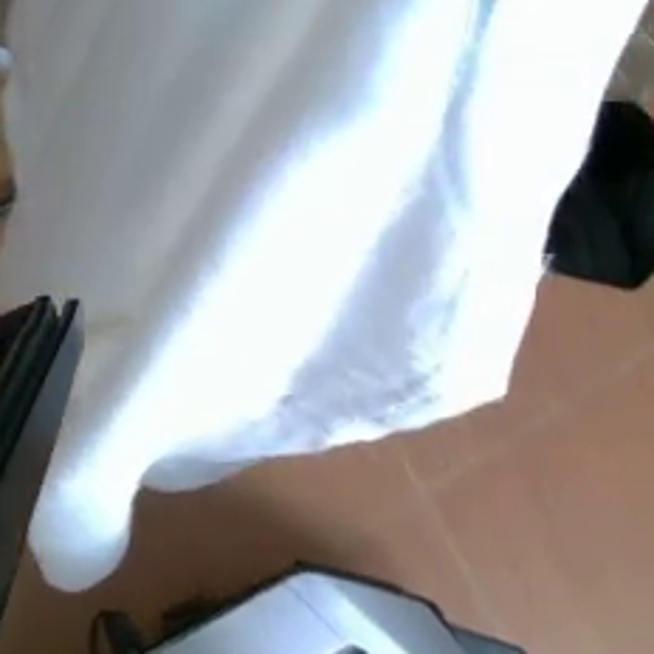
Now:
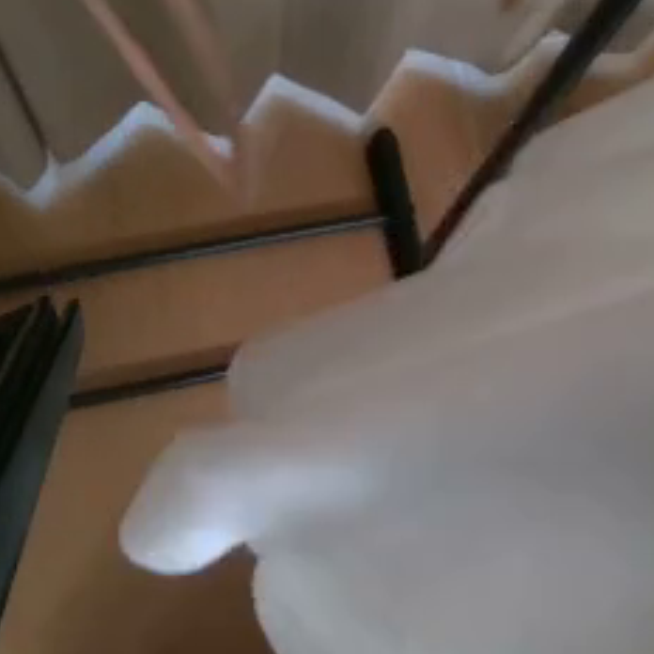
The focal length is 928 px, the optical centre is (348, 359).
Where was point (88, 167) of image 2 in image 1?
out of view
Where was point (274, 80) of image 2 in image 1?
out of view
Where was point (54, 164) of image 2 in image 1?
out of view
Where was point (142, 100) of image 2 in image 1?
out of view
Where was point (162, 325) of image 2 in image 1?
out of view
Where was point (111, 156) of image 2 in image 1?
out of view
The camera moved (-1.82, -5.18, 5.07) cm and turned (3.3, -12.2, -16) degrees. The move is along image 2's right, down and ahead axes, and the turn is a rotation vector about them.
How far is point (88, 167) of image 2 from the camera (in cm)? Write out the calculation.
In image 1: out of view, so can't triangulate
Estimated depth ≈ 122.8 cm
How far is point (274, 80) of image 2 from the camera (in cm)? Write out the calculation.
In image 1: out of view, so can't triangulate
Estimated depth ≈ 124.7 cm
